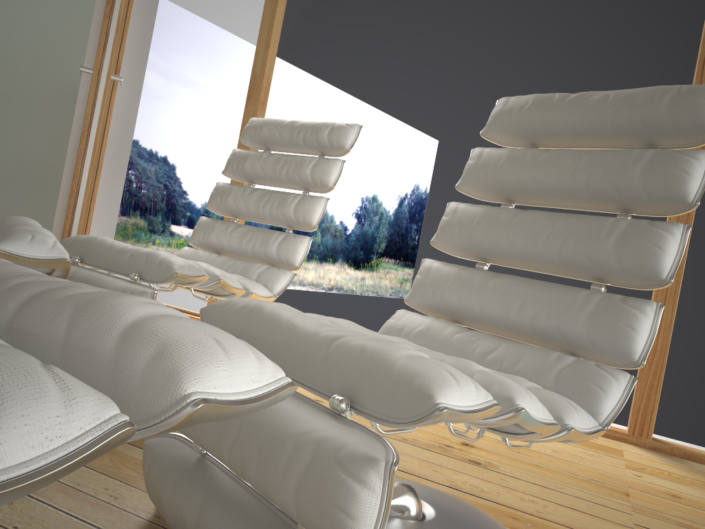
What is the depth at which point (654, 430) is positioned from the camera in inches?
86.4

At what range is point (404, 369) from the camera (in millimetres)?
753

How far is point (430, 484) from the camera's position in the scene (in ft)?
4.69

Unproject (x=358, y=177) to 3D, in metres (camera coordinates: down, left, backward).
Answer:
(-0.30, -0.03, -2.70)

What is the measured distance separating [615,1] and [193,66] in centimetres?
1769

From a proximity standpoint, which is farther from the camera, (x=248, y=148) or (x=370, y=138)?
(x=248, y=148)

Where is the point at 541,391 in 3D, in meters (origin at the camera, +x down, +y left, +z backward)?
(0.23, -0.31, -0.99)

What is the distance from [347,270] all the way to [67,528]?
5.97ft

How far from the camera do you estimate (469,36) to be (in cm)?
256

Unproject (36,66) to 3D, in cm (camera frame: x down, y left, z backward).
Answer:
(-97, 171, -329)

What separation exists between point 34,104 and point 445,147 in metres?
2.24

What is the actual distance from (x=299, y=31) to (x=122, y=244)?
1.50 m

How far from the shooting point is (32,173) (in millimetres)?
3249

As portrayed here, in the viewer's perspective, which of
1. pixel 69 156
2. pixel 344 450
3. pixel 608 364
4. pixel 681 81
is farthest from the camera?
pixel 69 156

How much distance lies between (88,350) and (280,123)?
2055 mm

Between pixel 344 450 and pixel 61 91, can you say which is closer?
pixel 344 450

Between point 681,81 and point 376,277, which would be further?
point 376,277

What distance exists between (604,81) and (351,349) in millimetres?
1961

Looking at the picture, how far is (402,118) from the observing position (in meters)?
2.64

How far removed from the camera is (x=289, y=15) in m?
2.89

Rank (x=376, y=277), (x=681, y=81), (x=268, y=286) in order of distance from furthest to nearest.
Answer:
(x=376, y=277), (x=681, y=81), (x=268, y=286)

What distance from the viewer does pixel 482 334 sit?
1.23 meters

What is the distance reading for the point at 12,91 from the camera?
3.35 metres
